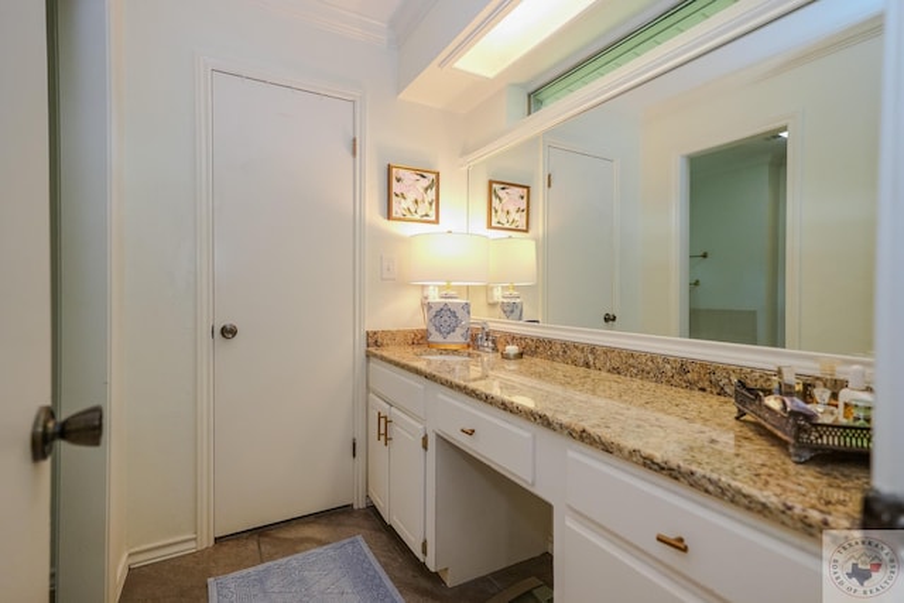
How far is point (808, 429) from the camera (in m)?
0.706
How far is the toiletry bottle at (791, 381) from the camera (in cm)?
93.9
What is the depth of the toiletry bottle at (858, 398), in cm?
79.2
